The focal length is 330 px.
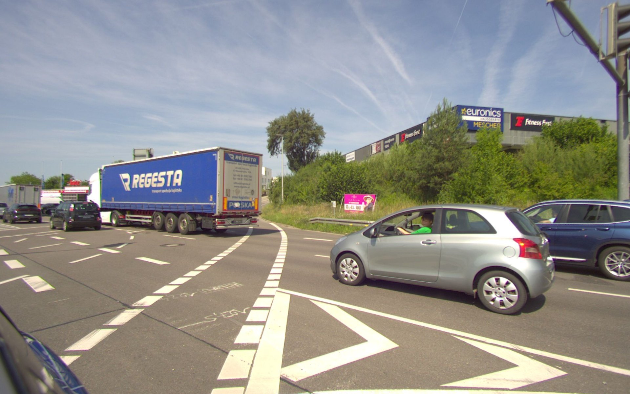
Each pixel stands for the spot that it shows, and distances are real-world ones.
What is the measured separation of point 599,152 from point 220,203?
2704cm

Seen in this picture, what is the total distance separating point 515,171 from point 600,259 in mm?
25406

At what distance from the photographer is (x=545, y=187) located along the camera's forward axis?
2260 centimetres

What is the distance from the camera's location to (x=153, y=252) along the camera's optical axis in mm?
10251

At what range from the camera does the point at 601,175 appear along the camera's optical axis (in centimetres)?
2020

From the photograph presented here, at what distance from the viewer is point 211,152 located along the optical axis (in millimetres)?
14605

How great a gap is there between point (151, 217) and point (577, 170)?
28.3 meters

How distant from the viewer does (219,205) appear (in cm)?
1418

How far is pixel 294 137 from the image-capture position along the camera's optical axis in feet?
168

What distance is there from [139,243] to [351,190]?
20.4 metres

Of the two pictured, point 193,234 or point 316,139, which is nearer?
point 193,234

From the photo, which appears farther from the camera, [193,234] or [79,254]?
[193,234]

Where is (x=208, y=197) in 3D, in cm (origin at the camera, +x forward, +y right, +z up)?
(1466, -456, -8)

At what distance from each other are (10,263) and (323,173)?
31014mm

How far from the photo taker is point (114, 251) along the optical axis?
406 inches

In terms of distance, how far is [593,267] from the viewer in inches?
155

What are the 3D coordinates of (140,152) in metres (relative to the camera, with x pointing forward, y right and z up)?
(29.95, -15.48, 3.85)

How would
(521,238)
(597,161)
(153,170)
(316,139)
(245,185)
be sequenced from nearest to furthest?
(521,238)
(245,185)
(153,170)
(597,161)
(316,139)

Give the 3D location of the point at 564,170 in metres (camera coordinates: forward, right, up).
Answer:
(24.15, 18.76, 1.79)

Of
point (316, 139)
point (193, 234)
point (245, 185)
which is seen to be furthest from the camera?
point (316, 139)

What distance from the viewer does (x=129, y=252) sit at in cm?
1018

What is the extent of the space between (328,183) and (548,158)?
58.2ft

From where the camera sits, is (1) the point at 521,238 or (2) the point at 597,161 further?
(2) the point at 597,161
